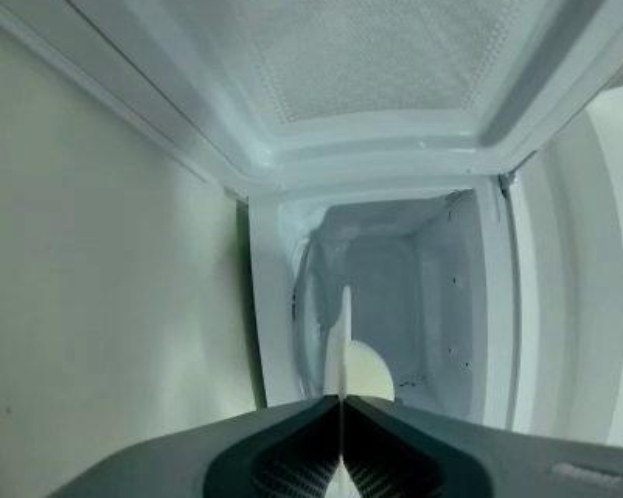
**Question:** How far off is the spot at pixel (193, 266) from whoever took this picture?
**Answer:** About 164 mm.

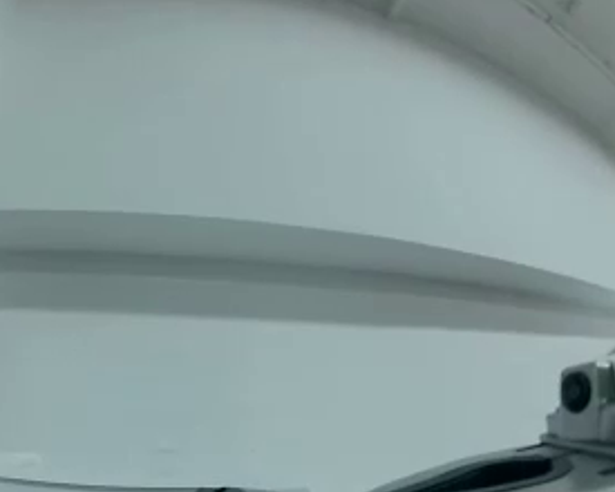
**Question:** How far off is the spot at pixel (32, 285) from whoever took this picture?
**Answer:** About 591 mm.

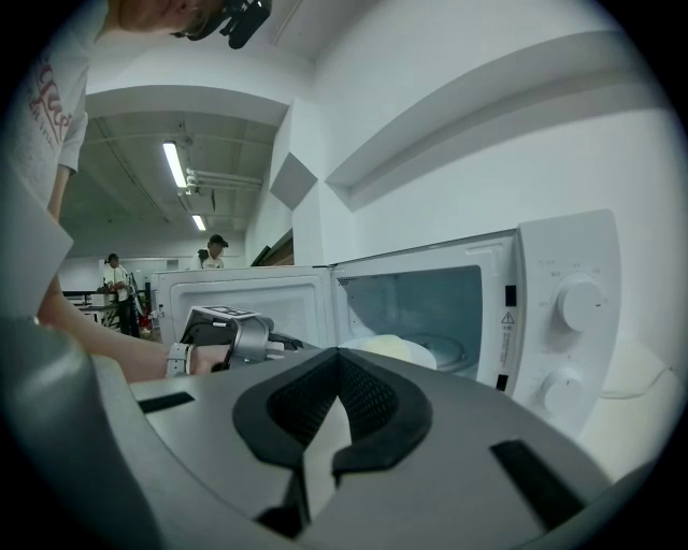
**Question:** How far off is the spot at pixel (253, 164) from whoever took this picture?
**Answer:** About 2520 mm.

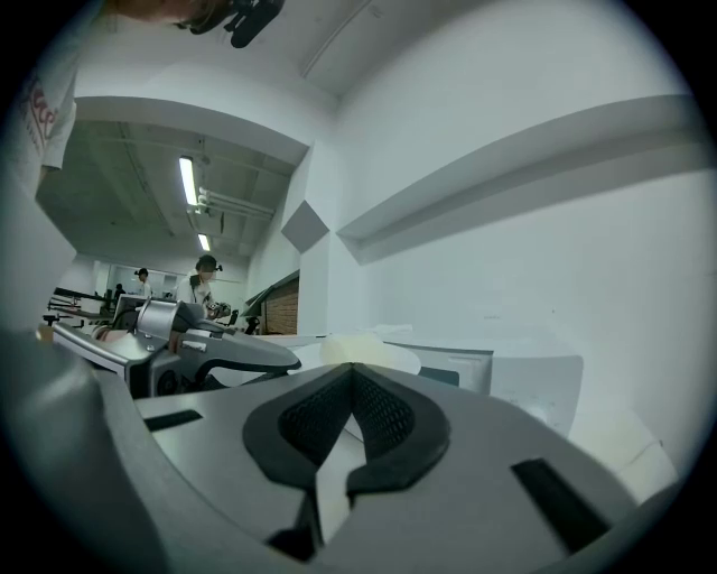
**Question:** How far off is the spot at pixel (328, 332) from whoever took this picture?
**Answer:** About 743 mm.

